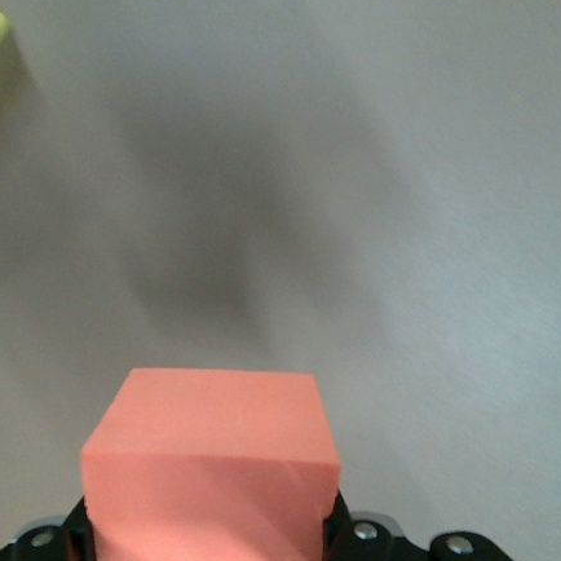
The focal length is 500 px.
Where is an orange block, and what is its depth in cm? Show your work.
Pixel: (211, 467)
Opposite edges: (84, 487), (338, 487)
Apparent span = 338 - 84 = 254 px
Real span ≈ 6.0 cm
Distance from the camera = focal length · real span / apparent span = 500 · 6.0 / 254 = 11.8 cm
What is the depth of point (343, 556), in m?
0.10
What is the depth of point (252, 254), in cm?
28.7
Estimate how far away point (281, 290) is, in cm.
28.8
